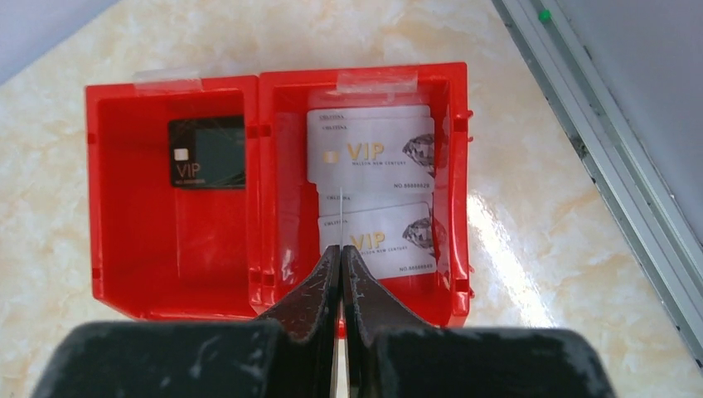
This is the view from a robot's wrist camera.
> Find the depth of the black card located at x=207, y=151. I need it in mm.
About 281 mm
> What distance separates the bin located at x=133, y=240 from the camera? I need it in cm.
About 26.1 cm
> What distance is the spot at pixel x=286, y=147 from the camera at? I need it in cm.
About 23.1 cm
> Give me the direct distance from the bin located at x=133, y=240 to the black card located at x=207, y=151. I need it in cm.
About 8.5 cm
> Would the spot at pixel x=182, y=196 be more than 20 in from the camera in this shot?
No
